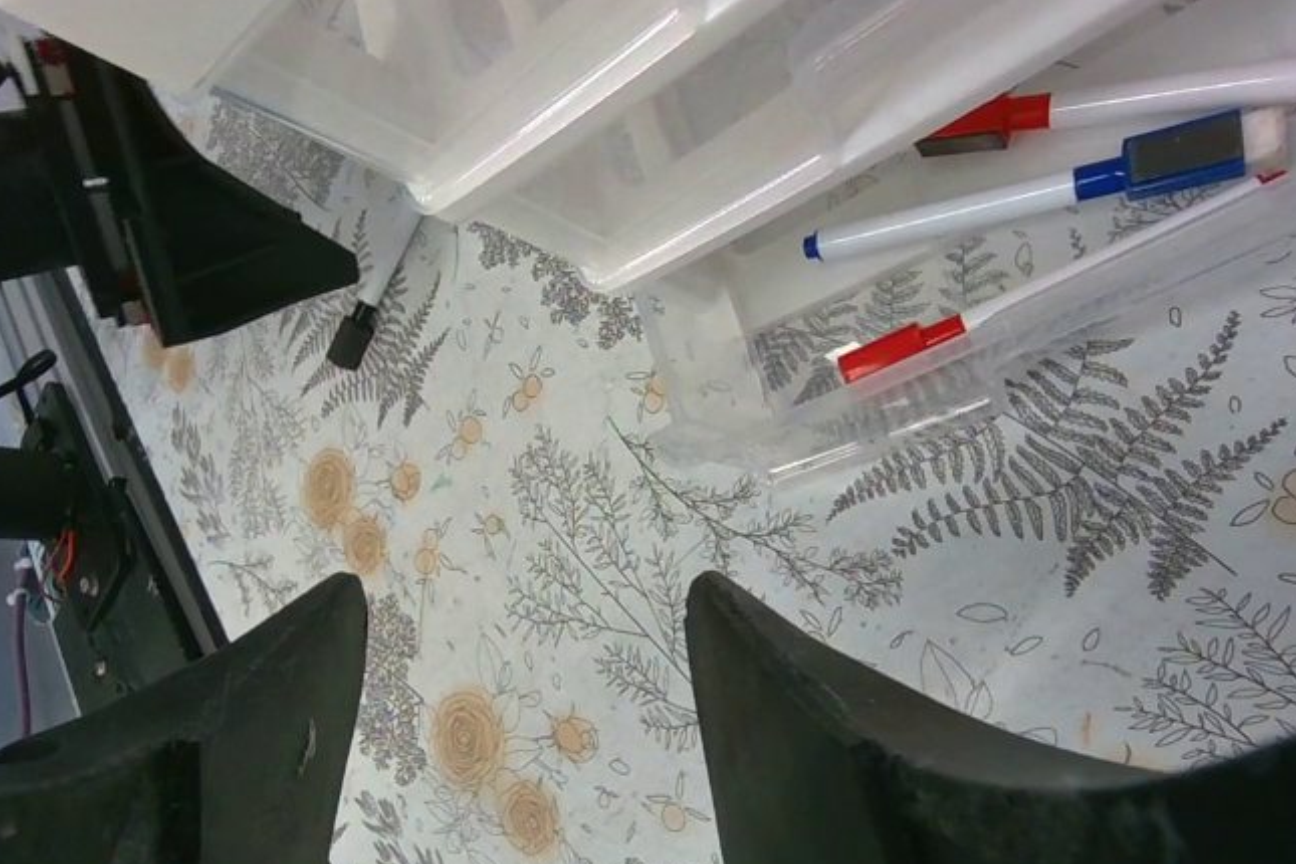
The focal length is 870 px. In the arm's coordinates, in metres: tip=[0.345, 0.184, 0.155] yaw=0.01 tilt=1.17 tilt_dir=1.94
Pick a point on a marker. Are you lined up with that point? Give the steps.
Marker: pixel (1220, 147)
Where the gripper would land if lowered vertically: (846, 605)
Gap right in the image ≈ 0.101 m
Gap up in the image ≈ 0.102 m
Image right, in the arm's axes = (cos(yaw), sin(yaw)) = (cos(0.01), sin(0.01)) = (1.000, 0.010)
Image up, in the arm's axes = (-sin(yaw), cos(yaw)) = (-0.010, 1.000)
Move = gap right × image right + gap up × image up = 0.101 × (1.000, 0.010) + 0.102 × (-0.010, 1.000) = (0.100, 0.103) m
Goal = tip + move = (0.345, 0.184) + (0.100, 0.103) = (0.445, 0.287) m
Length of the move = √(0.100² + 0.103²) = 0.144 m
Lined up (within 0.02 m)? 0.144 ≥ 0.02, so no
